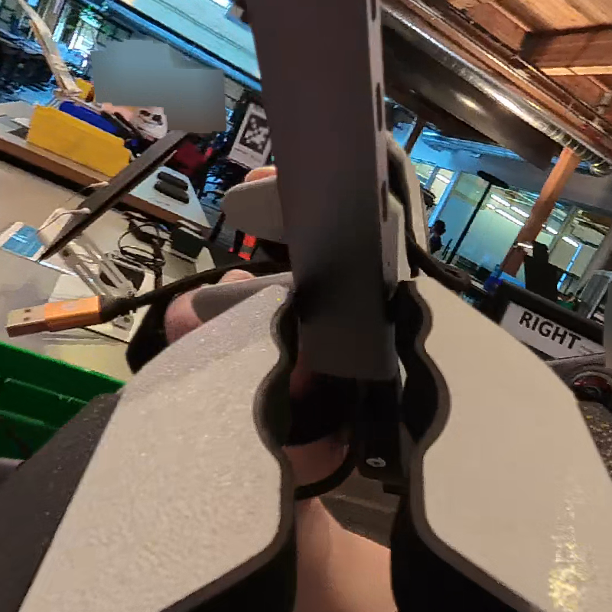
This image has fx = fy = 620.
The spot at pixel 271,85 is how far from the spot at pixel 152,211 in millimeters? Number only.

1895

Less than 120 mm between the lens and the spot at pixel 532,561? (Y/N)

Y

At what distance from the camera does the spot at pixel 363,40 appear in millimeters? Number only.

104

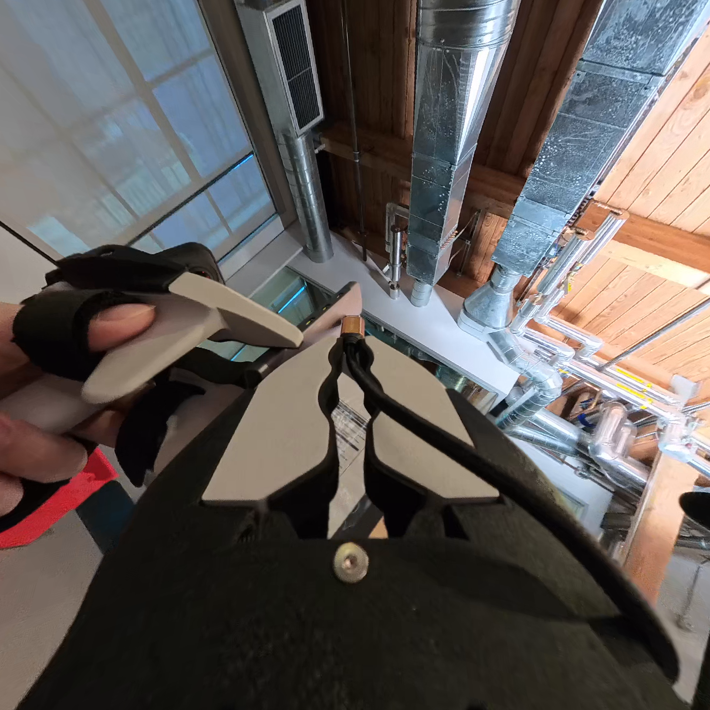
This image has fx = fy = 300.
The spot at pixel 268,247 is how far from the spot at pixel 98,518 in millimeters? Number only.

3721

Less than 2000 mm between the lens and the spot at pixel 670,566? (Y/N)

N

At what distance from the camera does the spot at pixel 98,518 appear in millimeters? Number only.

443

